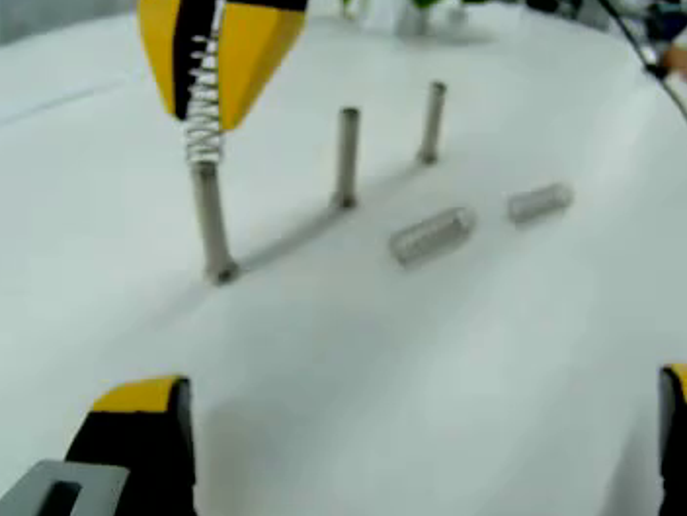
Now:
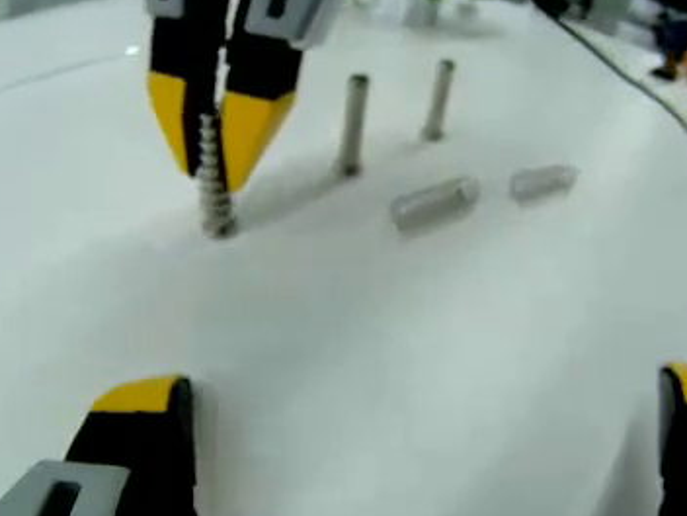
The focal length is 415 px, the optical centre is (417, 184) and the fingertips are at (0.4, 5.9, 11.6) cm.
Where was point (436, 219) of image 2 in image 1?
[434, 249]
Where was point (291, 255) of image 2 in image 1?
[292, 298]
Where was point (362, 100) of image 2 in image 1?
[353, 132]
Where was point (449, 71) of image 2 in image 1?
[441, 93]
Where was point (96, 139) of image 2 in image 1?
[93, 178]
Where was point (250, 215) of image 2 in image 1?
[249, 261]
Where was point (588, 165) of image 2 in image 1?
[585, 178]
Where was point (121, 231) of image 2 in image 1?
[123, 279]
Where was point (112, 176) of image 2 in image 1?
[111, 219]
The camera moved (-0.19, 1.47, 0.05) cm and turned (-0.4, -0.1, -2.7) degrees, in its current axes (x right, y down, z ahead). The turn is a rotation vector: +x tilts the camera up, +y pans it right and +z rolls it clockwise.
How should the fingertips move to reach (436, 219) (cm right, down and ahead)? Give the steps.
Same point in image 1: (434, 249)
Lens distortion: small
Corrected for the turn = (434, 249) rotated by (0.4, 0.1, 2.7) degrees = (432, 247)
Shift in y = 247 - 219 = 28 px
Pixels from centre = 247 - 184 = 63 px
Depth = (focal length × move down - pixels from centre × move ahead) / shift = (415 × 1.47 - 63 × 0.05) / 28 = (610.05 - 3.15) / 28 = 606.9 / 28 = 21.7 cm
Right of the camera = (x - centre x) × depth / focal length = (436 - 417) × 21.7 / 415 = 1.0 cm
Down from the camera = (y - centre y) × depth / focal length = (219 - 184) × 21.7 / 415 = 1.8 cm
Offset = (right, down, depth) - fingertips = (1.0, 1.8, 21.7) - (0.4, 5.9, 11.6) = (0.6, -4.1, 10.1) cm
Between the fingers? no
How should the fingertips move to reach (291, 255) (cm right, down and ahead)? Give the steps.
Same point in image 1: (292, 298)
Lens distortion: too large to triangulate
Estimated depth ≈ 17.4 cm
Right of the camera ≈ -5.5 cm
Down from the camera ≈ 3.1 cm
Offset = (right, down, depth) - fingertips = (-5.5, 3.1, 17.4) - (0.4, 5.9, 11.6) = (-5.9, -2.8, 5.8) cm
Between the fingers? no
